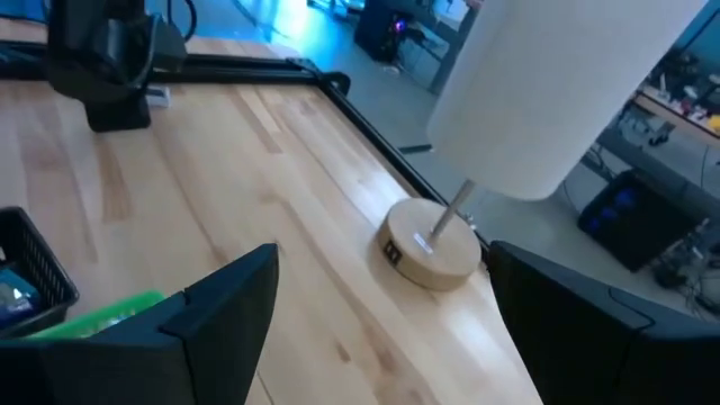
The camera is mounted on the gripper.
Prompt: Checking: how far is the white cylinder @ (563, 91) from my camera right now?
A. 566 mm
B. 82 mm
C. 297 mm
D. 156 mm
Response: C.

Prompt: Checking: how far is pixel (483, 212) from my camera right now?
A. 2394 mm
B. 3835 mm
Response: A.

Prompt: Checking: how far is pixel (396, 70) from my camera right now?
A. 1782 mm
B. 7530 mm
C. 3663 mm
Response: C.

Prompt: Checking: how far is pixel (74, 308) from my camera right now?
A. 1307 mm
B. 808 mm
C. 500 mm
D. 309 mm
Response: D.

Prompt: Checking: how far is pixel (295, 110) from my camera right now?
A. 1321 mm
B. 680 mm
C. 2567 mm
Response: B.

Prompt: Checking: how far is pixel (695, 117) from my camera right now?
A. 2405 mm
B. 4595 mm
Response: A.

